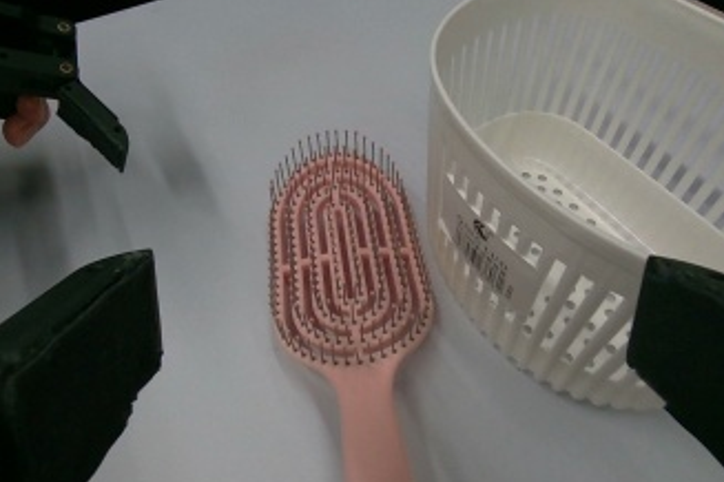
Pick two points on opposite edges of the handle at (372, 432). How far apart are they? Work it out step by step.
Actual size ≈ 2.0 cm
Edges: (342, 436), (400, 430)
Size in the image = √((400 - 342)² + (436 - 430)²) = 58 px
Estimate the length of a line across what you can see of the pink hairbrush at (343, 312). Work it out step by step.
Actual size ≈ 7.1 cm
Edges: (273, 312), (432, 312)
Size in the image = 432 - 273 = 159 px
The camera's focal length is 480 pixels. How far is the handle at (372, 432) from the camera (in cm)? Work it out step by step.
Depth = focal length × actual size / size in the image = 480 × 2.0 / 58 = 16.6 cm
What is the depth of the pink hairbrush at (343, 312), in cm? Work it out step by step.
Depth = focal length × actual size / size in the image = 480 × 7.1 / 159 = 21.4 cm
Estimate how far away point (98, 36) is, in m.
0.39
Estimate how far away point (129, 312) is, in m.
0.08
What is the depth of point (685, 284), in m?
0.08
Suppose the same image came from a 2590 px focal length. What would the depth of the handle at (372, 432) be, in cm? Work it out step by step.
Depth = focal length × actual size / size in the image = 2590 × 2.0 / 58 = 89.3 cm
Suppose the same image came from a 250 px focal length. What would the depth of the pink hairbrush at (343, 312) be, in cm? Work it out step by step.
Depth = focal length × actual size / size in the image = 250 × 7.1 / 159 = 11.2 cm
